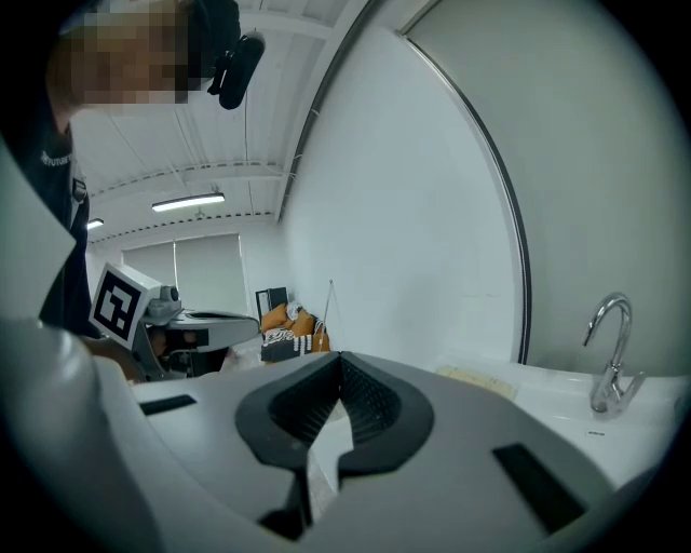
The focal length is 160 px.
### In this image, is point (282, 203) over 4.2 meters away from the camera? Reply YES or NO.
NO.

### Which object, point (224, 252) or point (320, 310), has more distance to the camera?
Point (224, 252), it's more distant.

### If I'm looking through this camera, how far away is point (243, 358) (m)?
It's 2.2 meters away.

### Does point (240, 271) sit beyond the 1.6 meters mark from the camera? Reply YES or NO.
YES.

